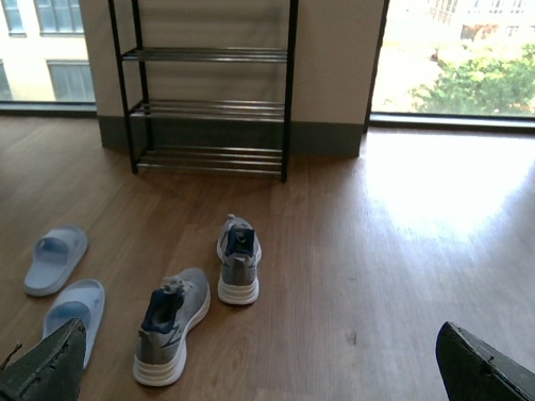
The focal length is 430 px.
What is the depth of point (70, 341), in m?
0.089
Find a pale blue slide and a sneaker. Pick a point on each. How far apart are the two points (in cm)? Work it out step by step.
Pale blue slide: pixel (60, 249), depth ~ 98.2 cm
Sneaker: pixel (180, 302), depth ~ 73.4 cm
Difference across the image ~ 31.8 cm
Depth difference = 98.2 - 73.4 = 24.8 cm
Total distance = sqrt(difference across the image**2 + depth difference**2) = sqrt(31.8**2 + 24.8**2) = 40.3 cm
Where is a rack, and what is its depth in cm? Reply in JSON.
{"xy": [149, 111], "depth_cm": 151.5}
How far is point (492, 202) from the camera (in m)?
1.247
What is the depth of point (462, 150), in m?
1.583
